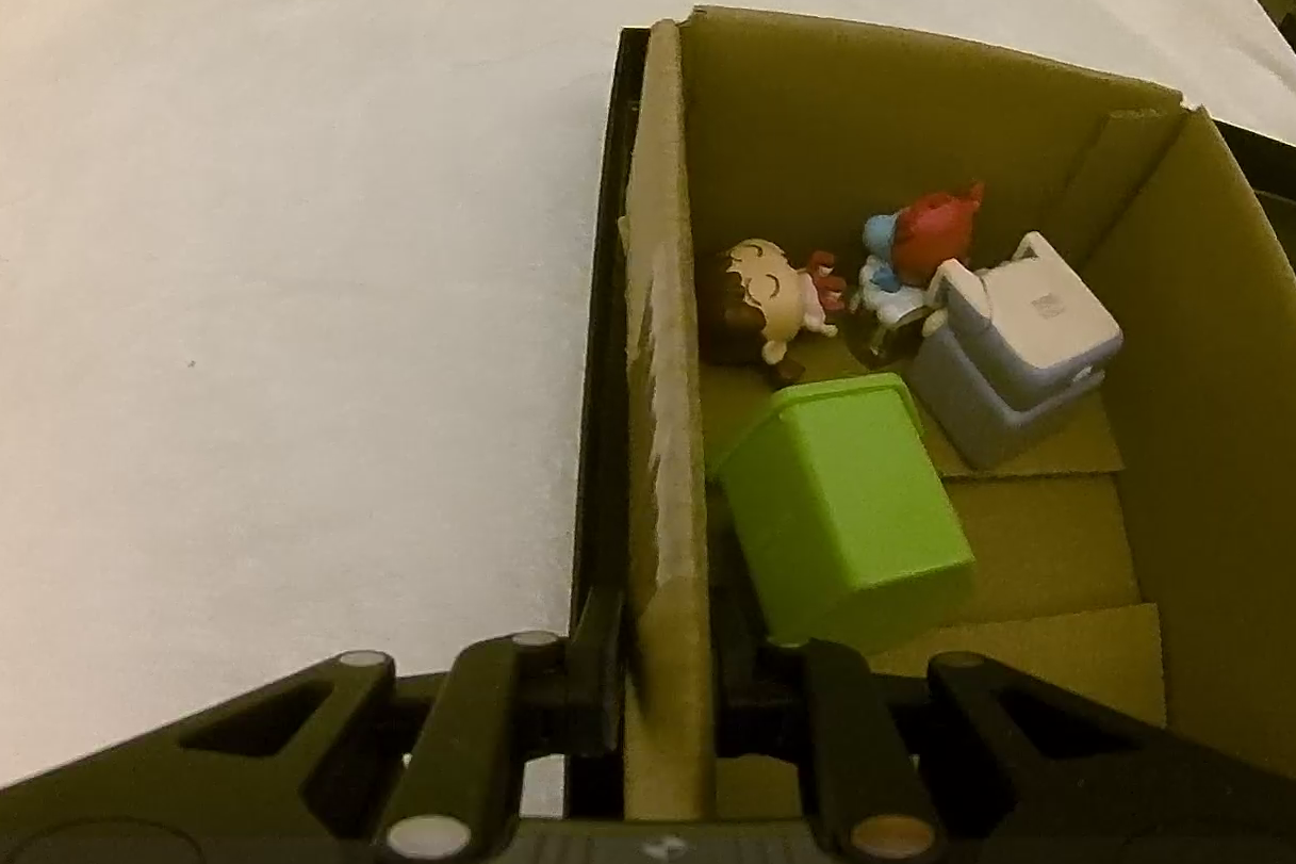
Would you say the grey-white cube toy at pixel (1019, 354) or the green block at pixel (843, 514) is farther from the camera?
grey-white cube toy
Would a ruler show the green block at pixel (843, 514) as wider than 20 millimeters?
yes
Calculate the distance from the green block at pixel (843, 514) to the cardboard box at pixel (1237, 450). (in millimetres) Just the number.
118
